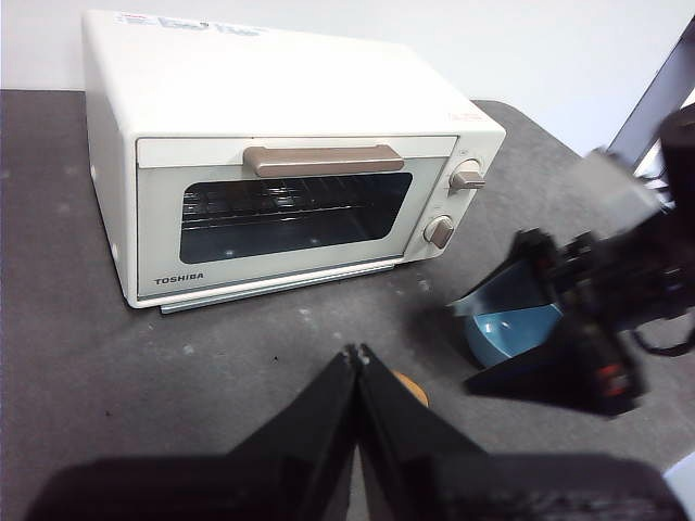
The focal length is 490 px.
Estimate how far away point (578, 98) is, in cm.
138.4
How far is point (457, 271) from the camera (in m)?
0.65
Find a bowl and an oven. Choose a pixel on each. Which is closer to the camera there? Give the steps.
Bowl: pixel (510, 326), depth: about 55.9 cm
Oven: pixel (294, 162), depth: about 37.0 cm
Comparison: 37.0 < 55.9
Closer: oven
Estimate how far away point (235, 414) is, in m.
0.42
